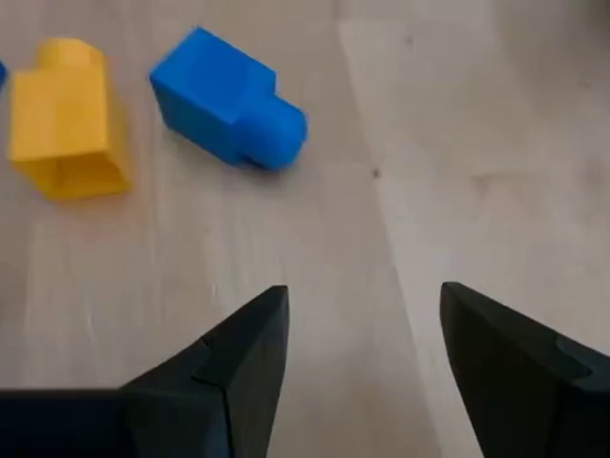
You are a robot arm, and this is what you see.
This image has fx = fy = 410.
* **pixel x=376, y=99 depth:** 7.9 in
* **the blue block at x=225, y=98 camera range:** 6.1 in
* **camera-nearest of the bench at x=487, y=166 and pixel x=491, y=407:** pixel x=491, y=407
